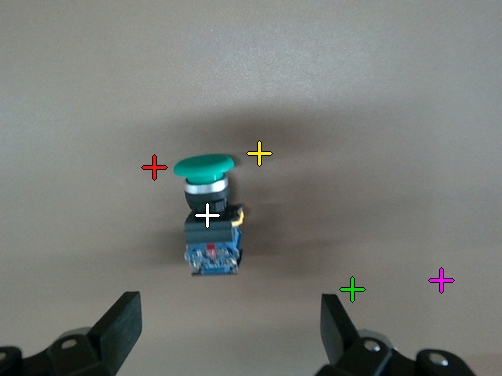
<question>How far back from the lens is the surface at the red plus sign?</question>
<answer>Around 8.7 inches.</answer>
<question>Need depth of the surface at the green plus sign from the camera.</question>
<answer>Around 9.3 inches.</answer>
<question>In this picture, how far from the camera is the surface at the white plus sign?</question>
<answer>Around 8.1 inches.</answer>
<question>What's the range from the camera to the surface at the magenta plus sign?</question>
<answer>Around 9.0 inches.</answer>
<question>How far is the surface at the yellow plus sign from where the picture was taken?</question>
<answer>Around 8.4 inches.</answer>
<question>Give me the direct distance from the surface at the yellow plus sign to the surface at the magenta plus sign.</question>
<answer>Around 6.6 inches.</answer>
